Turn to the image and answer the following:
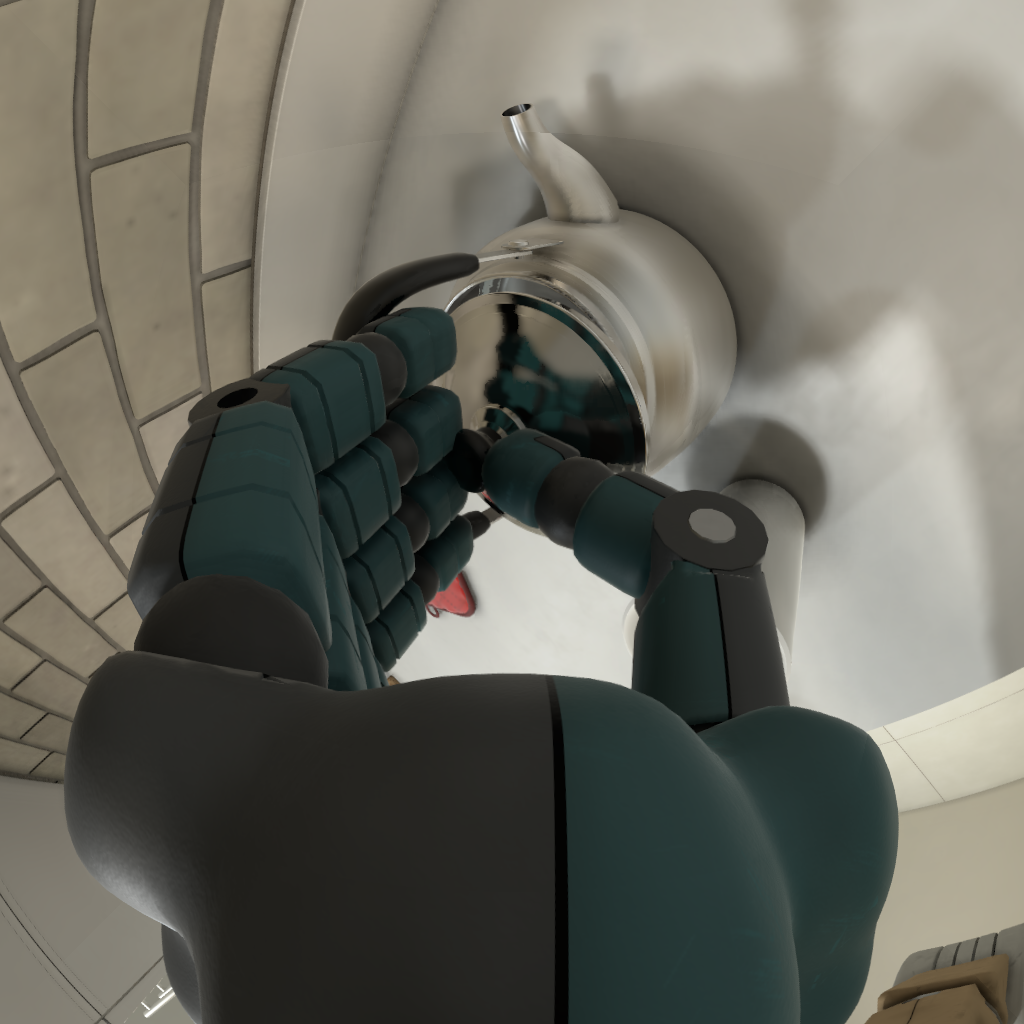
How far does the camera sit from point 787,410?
232 millimetres

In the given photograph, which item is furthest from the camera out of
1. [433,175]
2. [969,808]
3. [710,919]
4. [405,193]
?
[969,808]

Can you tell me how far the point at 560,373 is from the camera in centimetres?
15.5

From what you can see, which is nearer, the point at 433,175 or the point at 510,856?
the point at 510,856

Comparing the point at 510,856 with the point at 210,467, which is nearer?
the point at 510,856

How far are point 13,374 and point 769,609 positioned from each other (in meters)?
0.381

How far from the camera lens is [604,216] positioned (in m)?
0.186

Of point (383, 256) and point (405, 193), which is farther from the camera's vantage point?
point (383, 256)

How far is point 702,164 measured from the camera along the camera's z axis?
0.185 meters

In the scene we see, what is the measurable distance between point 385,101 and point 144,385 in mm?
265

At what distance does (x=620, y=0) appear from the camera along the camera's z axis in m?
0.144

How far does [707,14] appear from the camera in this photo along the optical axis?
130 mm

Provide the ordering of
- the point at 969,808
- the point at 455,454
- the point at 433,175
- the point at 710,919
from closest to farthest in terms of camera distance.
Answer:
the point at 710,919, the point at 455,454, the point at 433,175, the point at 969,808

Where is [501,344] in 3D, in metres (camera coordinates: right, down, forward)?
(-0.004, -0.059, 0.163)

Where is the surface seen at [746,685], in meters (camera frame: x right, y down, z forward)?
(0.043, 0.032, 0.078)

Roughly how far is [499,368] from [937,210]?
218 millimetres

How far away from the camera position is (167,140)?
16.1cm

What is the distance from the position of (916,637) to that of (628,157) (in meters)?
0.347

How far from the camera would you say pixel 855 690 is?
29.0 centimetres

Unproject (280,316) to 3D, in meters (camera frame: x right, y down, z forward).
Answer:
(-0.185, -0.157, 0.335)

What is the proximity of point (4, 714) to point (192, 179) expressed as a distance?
22.29 inches

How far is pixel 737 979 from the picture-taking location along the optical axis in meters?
0.016

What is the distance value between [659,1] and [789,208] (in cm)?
13.0
